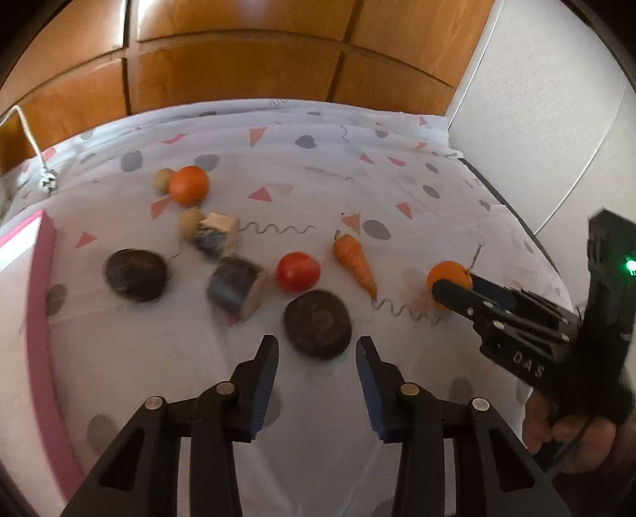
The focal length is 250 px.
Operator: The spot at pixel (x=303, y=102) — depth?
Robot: The camera is 0.378 metres from the spot at pixel (x=303, y=102).
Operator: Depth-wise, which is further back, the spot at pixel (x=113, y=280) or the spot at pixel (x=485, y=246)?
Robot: The spot at pixel (x=485, y=246) is the more distant one.
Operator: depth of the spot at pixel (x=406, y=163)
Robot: That's 0.359 metres.
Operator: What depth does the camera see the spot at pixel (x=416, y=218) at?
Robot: Approximately 0.267 metres.
